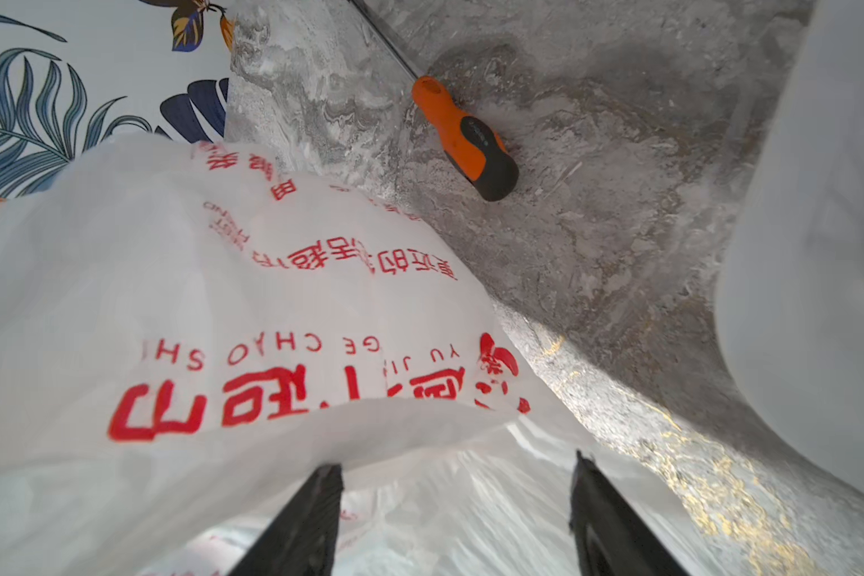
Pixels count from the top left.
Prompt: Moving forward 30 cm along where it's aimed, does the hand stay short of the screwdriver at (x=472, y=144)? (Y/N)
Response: N.

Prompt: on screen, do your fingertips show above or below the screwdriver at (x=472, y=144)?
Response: Below.

